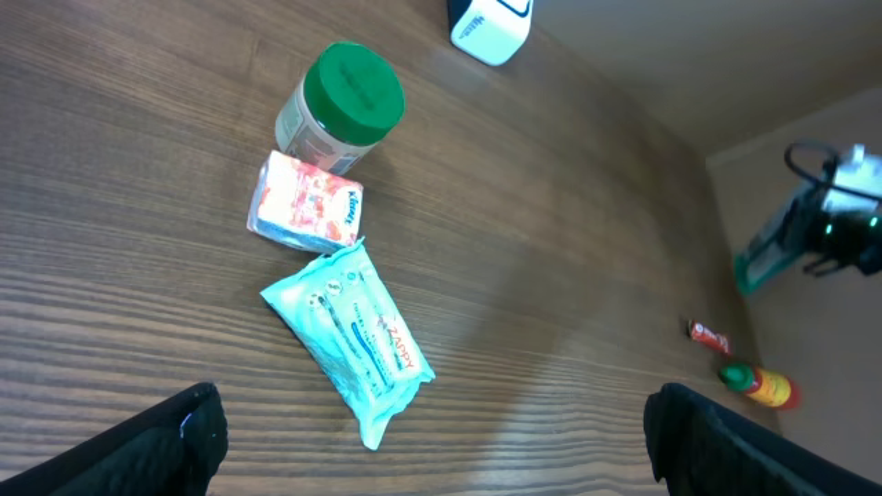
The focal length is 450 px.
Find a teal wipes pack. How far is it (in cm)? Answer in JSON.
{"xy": [332, 302], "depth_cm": 29.2}
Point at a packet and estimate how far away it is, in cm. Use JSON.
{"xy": [305, 212], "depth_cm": 30.3}
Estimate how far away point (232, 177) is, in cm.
30.8
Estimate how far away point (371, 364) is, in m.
0.30
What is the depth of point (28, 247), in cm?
22.8
